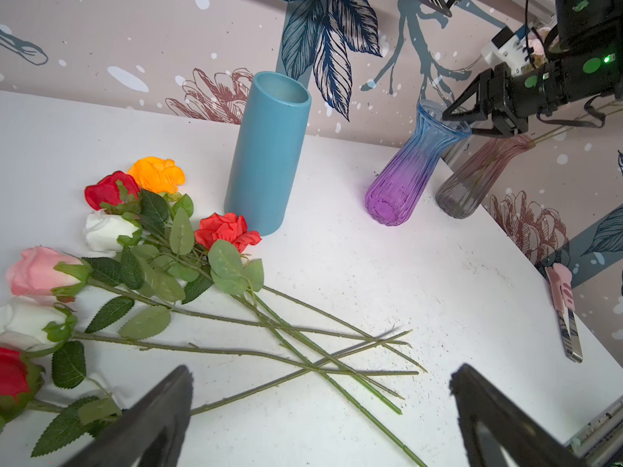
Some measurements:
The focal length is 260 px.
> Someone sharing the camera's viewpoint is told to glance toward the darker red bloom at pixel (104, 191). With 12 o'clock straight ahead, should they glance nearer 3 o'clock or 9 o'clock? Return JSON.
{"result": "9 o'clock"}
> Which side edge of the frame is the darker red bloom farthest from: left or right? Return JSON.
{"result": "right"}
